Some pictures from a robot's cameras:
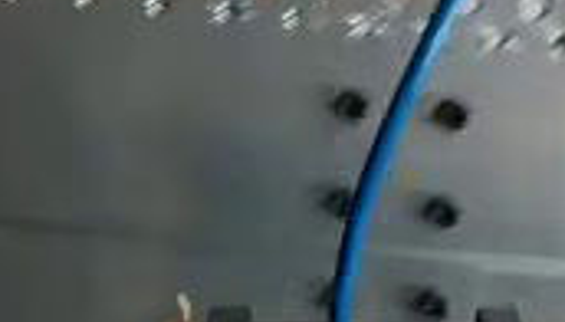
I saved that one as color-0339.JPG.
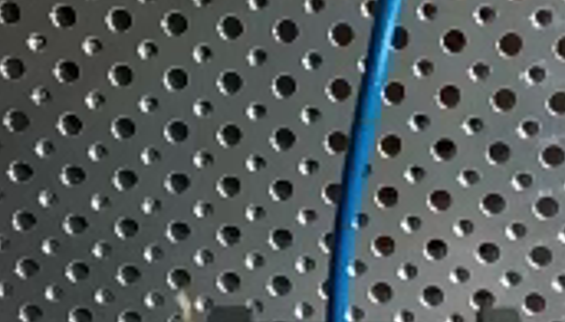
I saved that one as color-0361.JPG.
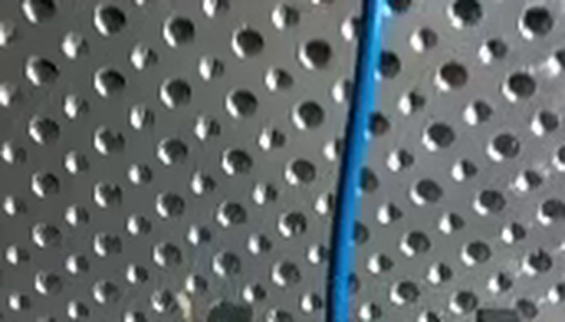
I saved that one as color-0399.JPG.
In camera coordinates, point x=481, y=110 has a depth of 29.7 cm.
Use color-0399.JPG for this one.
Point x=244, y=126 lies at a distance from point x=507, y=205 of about 8.6 cm.
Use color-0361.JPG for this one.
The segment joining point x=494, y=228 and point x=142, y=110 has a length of 13.9 cm.
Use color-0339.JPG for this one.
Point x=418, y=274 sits 30.2 cm from the camera.
